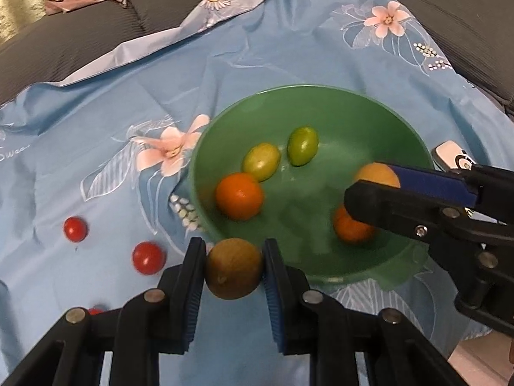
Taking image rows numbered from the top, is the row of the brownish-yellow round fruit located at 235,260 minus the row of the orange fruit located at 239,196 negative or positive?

Positive.

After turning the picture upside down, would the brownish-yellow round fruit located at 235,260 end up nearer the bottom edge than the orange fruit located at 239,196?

No.

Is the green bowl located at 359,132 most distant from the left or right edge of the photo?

Left.

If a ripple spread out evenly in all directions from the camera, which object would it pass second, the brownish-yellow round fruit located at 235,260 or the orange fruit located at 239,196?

The orange fruit.

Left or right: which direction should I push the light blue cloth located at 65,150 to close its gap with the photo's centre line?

Right.

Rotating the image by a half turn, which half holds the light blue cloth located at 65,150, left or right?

Right.

